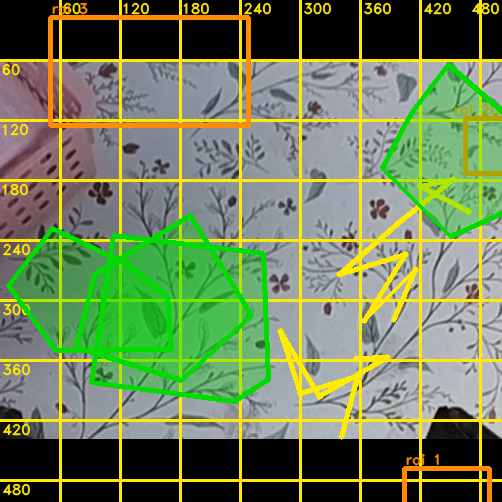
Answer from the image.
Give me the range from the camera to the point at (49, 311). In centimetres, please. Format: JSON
{"result_cm": 29.2}
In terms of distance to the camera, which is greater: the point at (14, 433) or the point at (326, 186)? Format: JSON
{"result": "point at (326, 186)"}
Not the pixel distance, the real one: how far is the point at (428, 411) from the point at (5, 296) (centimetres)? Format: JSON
{"result_cm": 29.2}
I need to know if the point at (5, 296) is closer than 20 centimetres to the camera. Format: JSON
{"result": false}
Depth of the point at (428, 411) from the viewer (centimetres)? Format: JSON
{"result_cm": 30.5}
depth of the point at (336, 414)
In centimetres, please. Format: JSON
{"result_cm": 29.7}
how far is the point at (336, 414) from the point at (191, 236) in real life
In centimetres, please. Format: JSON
{"result_cm": 15.0}
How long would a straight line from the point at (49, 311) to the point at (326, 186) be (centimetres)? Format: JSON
{"result_cm": 20.9}
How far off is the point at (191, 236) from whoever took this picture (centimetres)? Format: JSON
{"result_cm": 32.0}
